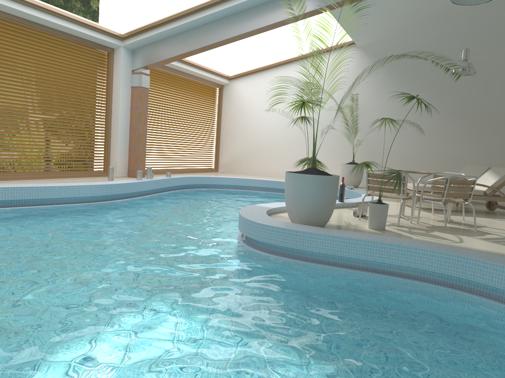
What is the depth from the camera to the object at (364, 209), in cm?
653.0
